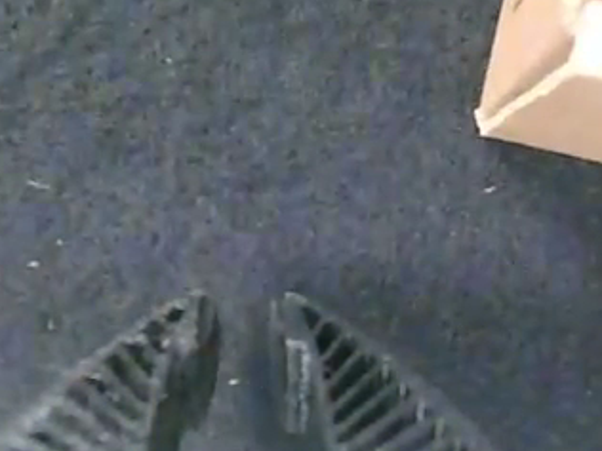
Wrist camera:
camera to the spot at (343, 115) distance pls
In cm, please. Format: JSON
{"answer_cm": 14.3}
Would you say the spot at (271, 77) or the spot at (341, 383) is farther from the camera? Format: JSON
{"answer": "spot at (271, 77)"}
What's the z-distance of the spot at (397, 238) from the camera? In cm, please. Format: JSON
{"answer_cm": 14.2}
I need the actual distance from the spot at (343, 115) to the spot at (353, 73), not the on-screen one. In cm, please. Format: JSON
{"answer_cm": 0.7}
